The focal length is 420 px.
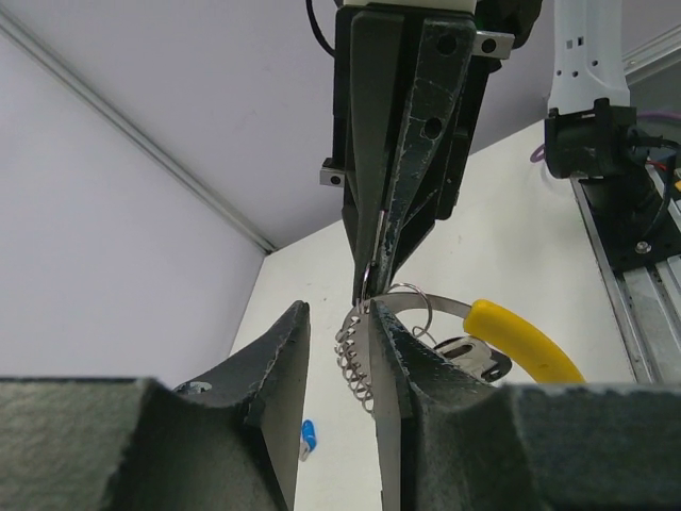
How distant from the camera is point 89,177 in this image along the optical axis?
798 millimetres

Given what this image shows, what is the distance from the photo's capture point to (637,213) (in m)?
0.462

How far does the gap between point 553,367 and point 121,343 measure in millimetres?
760

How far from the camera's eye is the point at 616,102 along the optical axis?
40.3 cm

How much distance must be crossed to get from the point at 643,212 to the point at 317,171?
2.023 feet

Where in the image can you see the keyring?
(429, 311)

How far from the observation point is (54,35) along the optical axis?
2.524 ft

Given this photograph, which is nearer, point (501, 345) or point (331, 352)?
point (501, 345)

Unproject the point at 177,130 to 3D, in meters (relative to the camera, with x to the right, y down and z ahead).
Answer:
(-0.352, -0.277, 0.891)

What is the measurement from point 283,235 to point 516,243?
2.140 ft

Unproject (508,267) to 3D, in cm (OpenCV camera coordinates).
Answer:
(22.0, 1.1, 54.9)

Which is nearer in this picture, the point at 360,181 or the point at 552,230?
the point at 360,181

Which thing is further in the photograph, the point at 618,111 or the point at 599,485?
the point at 618,111

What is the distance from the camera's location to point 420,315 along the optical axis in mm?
600

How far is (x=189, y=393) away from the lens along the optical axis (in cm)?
6.8

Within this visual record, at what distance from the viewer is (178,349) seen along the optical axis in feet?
2.701

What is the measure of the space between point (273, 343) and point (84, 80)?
0.965 meters

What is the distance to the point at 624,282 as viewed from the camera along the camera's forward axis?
444mm
